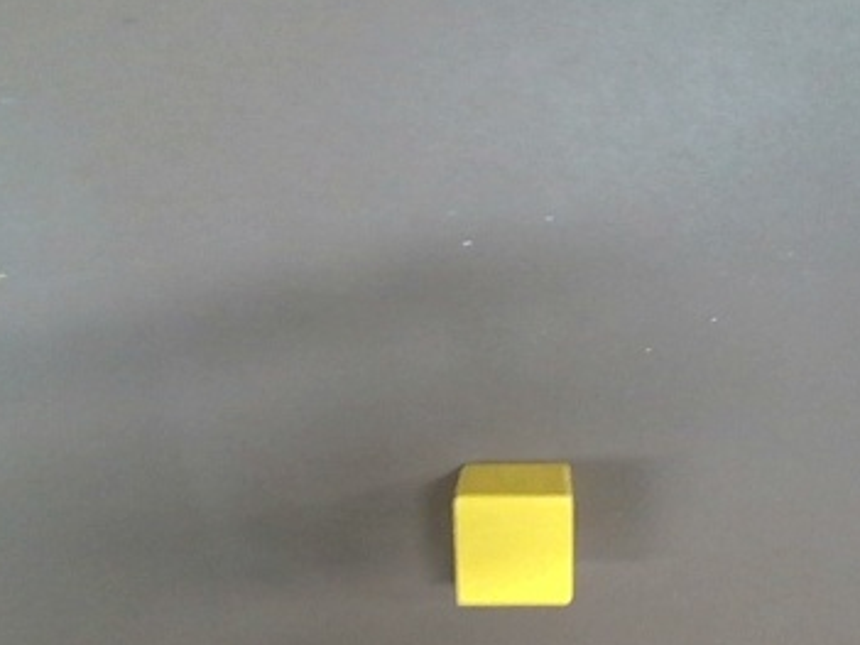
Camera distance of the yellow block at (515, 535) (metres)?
~0.404 m
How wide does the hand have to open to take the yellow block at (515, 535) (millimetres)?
~52 mm
